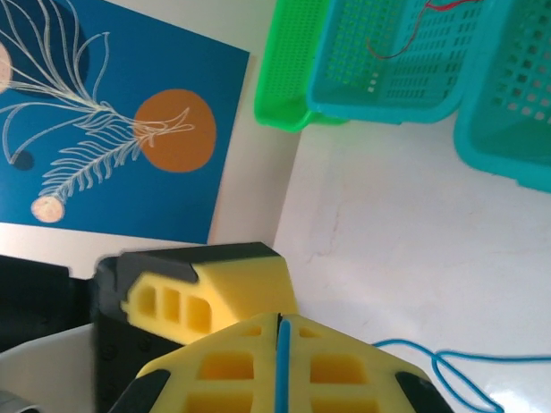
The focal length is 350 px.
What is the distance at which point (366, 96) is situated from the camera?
495mm

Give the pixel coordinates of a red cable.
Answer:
(442,7)

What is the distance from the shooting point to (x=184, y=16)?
64.0 centimetres

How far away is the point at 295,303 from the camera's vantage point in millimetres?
110

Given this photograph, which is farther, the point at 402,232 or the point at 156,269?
the point at 402,232

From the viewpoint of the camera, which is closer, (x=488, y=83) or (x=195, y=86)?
(x=488, y=83)

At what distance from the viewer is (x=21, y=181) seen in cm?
60.5

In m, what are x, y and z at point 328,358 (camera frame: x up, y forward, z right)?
(-0.031, 0.071, 0.011)

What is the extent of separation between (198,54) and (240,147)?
19.6 centimetres

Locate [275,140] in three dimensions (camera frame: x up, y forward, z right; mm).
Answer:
(144, 768, 1)

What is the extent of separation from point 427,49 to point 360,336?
0.388 metres

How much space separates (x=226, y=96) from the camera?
70.7 cm

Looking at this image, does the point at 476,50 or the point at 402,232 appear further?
the point at 402,232

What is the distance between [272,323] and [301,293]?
56.8cm

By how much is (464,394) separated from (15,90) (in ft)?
2.469

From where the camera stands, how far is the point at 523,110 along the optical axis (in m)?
0.269

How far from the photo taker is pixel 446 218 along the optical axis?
38.6 cm

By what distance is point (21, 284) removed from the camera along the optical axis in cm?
18.4
